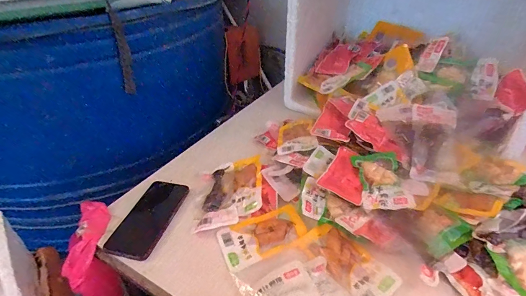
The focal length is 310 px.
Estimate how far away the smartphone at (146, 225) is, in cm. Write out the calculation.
Edges: (176, 183), (121, 256)
Actual size across the view ~ 15.9 cm
Apparent size = sqrt((176 - 121)**2 + (256 - 183)**2) = 91 px
Depth = focal length * actual size / apparent size = 310 * 15.9 / 91 = 54.2 cm
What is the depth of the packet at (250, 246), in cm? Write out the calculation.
Edges: (222, 253), (303, 220)
Actual size across the view ~ 14.4 cm
Apparent size = sqrt((303 - 222)**2 + (253 - 220)**2) = 87 px
Depth = focal length * actual size / apparent size = 310 * 14.4 / 87 = 51.3 cm
